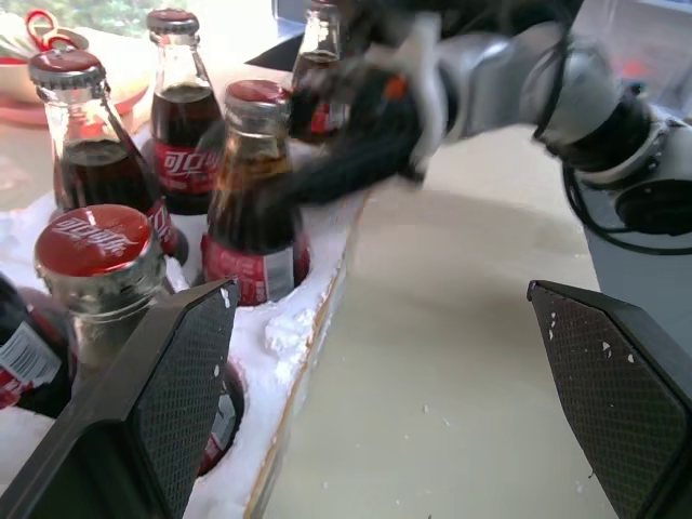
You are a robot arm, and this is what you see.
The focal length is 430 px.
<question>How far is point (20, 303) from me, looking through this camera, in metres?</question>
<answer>The depth is 0.165m.</answer>
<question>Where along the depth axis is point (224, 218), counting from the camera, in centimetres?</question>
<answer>Roughly 19.3cm from the viewpoint.</answer>
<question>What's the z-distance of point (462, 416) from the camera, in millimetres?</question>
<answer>The depth is 272mm.</answer>
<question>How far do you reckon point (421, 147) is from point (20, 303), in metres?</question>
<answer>Just about 0.185m.</answer>
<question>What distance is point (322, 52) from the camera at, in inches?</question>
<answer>About 14.4in.</answer>
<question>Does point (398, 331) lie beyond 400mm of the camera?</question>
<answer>No.</answer>
